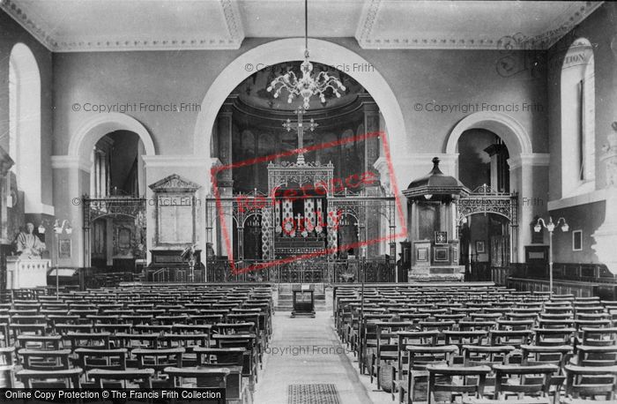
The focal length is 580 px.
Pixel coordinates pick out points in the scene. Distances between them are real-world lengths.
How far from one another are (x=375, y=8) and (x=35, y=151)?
11804 mm

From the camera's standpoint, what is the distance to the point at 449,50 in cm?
2022

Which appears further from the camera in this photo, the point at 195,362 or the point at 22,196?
the point at 22,196

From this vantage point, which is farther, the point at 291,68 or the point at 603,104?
the point at 291,68

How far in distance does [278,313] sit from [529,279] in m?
7.48

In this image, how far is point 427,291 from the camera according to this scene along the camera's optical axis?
12883 mm

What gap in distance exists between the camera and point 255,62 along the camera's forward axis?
20.7m

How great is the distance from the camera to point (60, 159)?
1994cm

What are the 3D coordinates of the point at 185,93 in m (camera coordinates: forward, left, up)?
(20.22, 4.31, 3.78)

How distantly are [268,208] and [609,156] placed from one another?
12.2 meters

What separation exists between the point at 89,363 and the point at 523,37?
1823 centimetres

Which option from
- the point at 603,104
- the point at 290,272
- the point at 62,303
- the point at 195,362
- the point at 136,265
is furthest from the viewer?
the point at 136,265

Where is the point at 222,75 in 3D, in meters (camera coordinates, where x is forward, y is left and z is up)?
(20.31, 3.02, 4.45)

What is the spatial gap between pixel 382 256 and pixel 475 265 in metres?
4.08

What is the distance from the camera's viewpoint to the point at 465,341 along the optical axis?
23.4 feet

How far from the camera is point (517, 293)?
12414 mm

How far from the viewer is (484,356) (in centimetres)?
655

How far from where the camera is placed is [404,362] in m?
6.44

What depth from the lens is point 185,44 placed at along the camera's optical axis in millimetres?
20172

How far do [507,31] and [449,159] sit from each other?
4.60m

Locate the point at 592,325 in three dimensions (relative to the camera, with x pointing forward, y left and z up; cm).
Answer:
(726, -358, -155)

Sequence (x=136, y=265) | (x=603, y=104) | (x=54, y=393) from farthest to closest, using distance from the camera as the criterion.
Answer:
1. (x=136, y=265)
2. (x=603, y=104)
3. (x=54, y=393)

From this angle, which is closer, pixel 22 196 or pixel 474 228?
pixel 22 196
